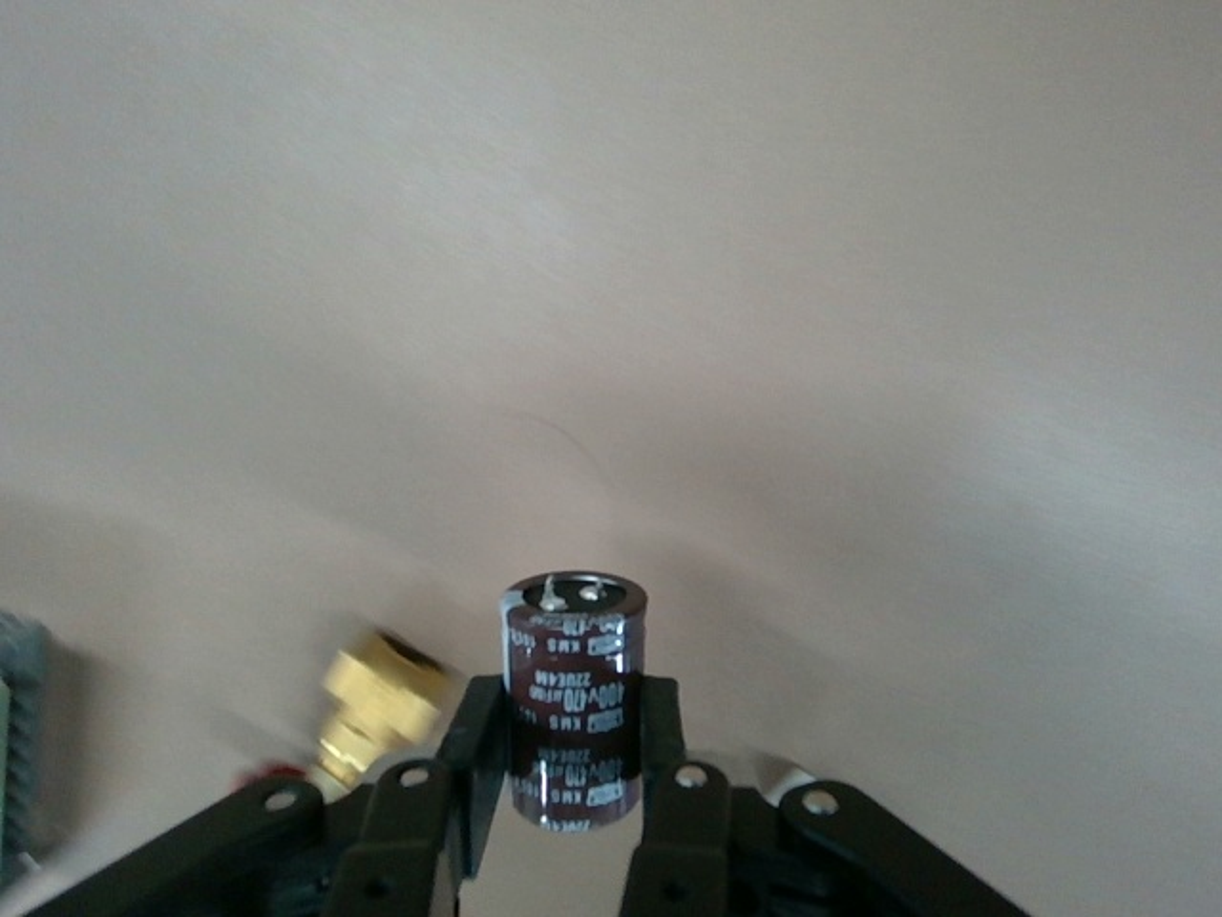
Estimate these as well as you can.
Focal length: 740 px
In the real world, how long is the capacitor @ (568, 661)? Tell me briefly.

Tip to tip, the capacitor @ (568, 661) measures about 52mm.

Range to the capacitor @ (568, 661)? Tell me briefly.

The estimated depth of the capacitor @ (568, 661) from the camera is 141mm.

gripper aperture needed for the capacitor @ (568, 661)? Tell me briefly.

To fit around the capacitor @ (568, 661), the fingers should spread 26mm.

